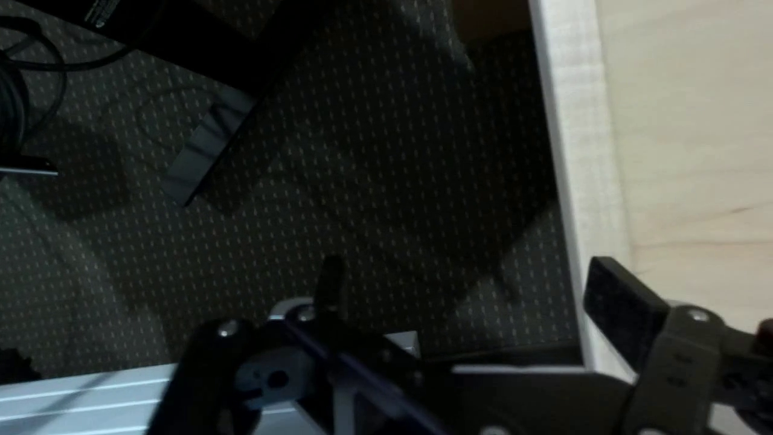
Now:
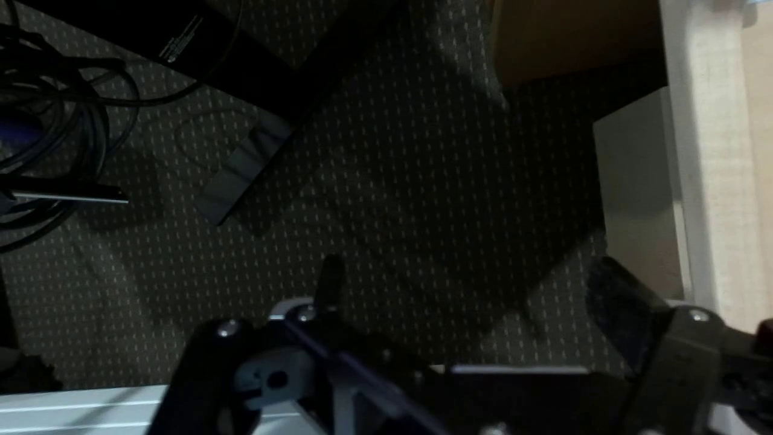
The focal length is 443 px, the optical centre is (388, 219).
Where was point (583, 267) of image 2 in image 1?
[556, 229]
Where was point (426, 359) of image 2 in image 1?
[404, 328]
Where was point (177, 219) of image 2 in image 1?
[145, 202]
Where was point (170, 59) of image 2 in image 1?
[98, 24]
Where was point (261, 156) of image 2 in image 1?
[223, 132]
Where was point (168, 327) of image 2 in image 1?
[144, 312]
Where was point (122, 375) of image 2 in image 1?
[100, 362]
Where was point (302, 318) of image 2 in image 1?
on the gripper
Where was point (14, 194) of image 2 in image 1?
out of view
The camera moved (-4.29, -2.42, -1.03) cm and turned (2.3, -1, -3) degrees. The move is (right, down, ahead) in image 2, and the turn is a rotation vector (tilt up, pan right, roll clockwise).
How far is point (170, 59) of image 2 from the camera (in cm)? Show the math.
Same point in image 1: (98, 24)
Lens distortion: small
With the camera's turn undone = (98, 24) rotated by (-2.3, 1, 3) degrees = (124, 33)
Parallax in x = 124 - 170 = -46 px
Pixels from centre = 124 - 388 = -264 px
Depth = (focal length · move right - pixels from centre · move ahead) / parallax = (443 · (-4.29) - (-264) · (-1.03)) / (-46) = (-1900.47 - 271.92) / (-46) = -2172.39 / (-46) = 47.2 cm
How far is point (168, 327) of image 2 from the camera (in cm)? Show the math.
Same point in image 1: (144, 312)
Lens distortion: small
With the camera's turn undone = (144, 312) rotated by (-2.3, 1, 3) degrees = (147, 317)
Parallax in x = 147 - 168 = -21 px
Pixels from centre = 147 - 388 = -241 px
Depth = (focal length · move right - pixels from centre · move ahead) / parallax = (443 · (-4.29) - (-241) · (-1.03)) / (-21) = (-1900.47 - 248.23) / (-21) = -2148.7 / (-21) = 102.3 cm
